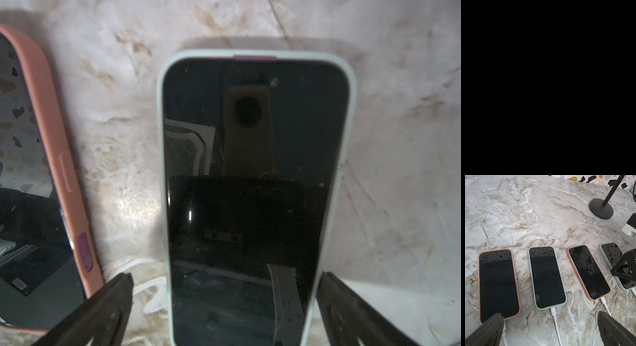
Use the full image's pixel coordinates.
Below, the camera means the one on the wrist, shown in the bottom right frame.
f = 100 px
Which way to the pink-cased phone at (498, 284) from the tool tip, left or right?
left
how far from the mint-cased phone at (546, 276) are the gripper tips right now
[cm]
14.6
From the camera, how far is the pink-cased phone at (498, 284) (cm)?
20.9
